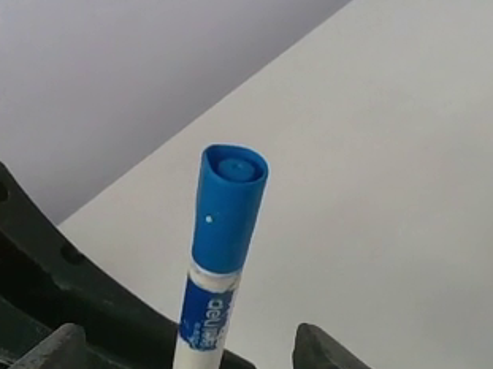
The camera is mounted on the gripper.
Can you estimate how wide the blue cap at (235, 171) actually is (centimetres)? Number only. 1.5
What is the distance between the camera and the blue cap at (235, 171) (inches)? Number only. 5.9
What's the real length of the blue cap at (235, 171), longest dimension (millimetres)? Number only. 32
